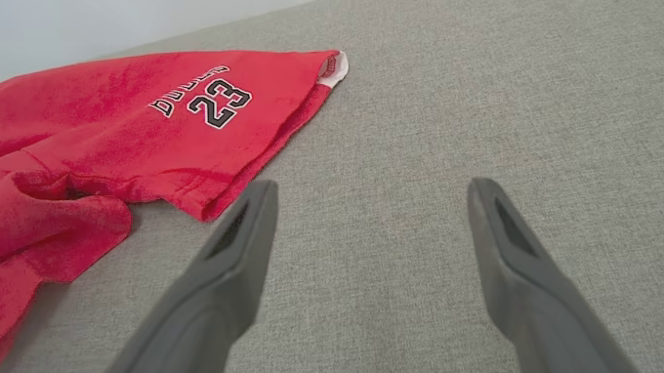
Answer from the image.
Looking through the camera, point column 485, row 212 is about nine centimetres away.
The z-distance from the camera to point column 464, row 320 is twenty centimetres.
The direct distance between point column 485, row 212 and point column 542, row 48 works out to twenty-three centimetres.
